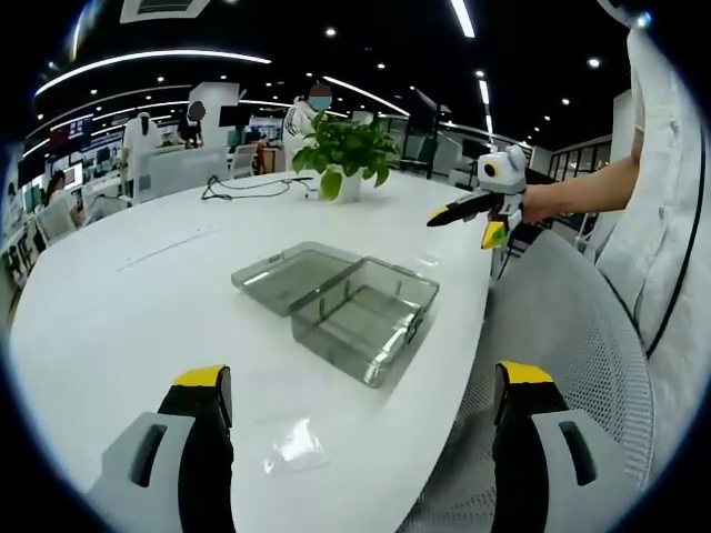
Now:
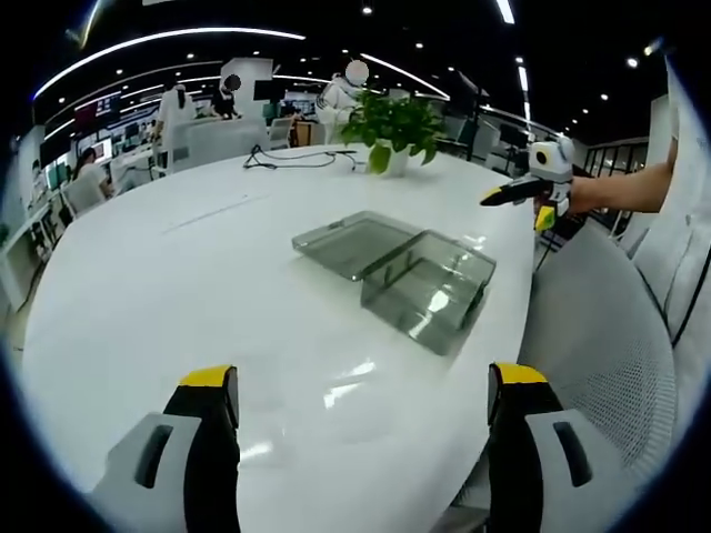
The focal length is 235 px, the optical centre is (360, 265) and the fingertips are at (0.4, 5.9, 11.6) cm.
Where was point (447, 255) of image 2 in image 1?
[389, 282]
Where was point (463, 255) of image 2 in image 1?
[405, 281]
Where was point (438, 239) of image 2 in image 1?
[378, 265]
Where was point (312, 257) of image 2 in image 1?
[248, 292]
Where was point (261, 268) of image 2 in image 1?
[205, 304]
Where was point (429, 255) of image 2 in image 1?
[371, 283]
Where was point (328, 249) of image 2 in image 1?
[265, 283]
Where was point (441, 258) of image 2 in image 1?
[383, 284]
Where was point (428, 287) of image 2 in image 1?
[367, 316]
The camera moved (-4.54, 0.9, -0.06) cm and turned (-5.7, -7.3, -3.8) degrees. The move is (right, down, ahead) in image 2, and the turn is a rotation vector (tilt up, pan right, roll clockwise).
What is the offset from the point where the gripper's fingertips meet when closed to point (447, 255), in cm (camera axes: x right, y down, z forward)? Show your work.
Same point in image 1: (389, 282)
Lens distortion: too large to triangulate
Depth by eye: about 33.2 cm
Right of the camera: about 12.8 cm
Down from the camera: about -1.4 cm
From the fingertips = (right, down, depth) - fingertips = (12.8, -1.4, 33.2) - (0.4, 5.9, 11.6) = (12.4, -7.3, 21.6) cm
Would closing now pinch that exact spot? no
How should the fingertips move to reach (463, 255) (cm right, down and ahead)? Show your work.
Same point in image 1: (405, 281)
Lens distortion: too large to triangulate
Depth by eye: about 31.4 cm
Right of the camera: about 14.8 cm
Down from the camera: about -1.4 cm
From the fingertips = (right, down, depth) - fingertips = (14.8, -1.4, 31.4) - (0.4, 5.9, 11.6) = (14.4, -7.3, 19.8) cm
Would closing now pinch that exact spot? no
